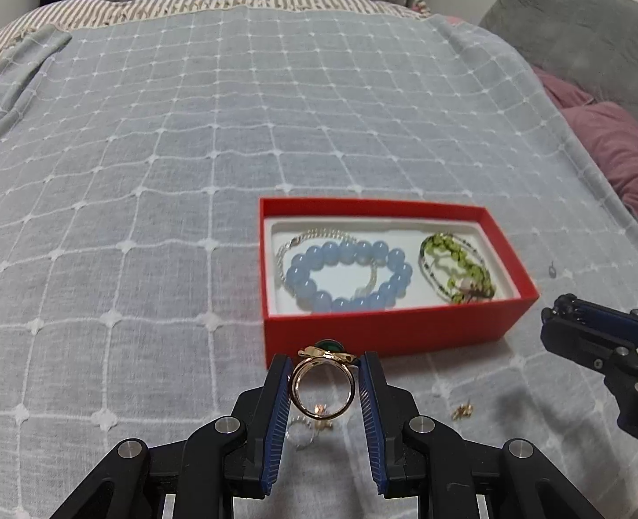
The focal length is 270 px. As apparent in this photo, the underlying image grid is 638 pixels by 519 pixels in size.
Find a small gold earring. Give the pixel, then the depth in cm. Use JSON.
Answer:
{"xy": [461, 412], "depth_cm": 17.5}

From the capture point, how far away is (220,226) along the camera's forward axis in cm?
25.3

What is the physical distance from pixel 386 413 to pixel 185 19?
2.723ft

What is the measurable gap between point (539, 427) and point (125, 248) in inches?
13.72

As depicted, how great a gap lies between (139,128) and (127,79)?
0.790 ft

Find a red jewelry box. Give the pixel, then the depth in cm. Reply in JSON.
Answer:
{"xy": [386, 328], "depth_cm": 16.8}

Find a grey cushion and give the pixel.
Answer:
(593,35)

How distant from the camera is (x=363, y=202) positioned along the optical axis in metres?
0.217

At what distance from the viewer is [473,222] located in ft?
0.776

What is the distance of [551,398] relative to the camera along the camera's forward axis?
18.1 centimetres

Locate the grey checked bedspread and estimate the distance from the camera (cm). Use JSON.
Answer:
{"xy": [153, 198], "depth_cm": 26.2}

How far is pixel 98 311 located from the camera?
18.2cm

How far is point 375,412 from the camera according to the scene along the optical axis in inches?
3.30

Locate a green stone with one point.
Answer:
[331,345]

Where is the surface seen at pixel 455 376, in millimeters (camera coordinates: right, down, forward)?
(94, 80, 193)

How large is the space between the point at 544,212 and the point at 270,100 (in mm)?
428

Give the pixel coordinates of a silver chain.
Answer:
[328, 234]

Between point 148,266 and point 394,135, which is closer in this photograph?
point 148,266

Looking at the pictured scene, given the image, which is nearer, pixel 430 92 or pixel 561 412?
pixel 561 412

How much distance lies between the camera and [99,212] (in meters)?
0.242

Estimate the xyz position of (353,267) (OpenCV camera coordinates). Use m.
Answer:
(0.021, 0.005, 0.198)

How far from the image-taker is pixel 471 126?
0.496 meters

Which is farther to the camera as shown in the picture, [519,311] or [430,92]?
[430,92]
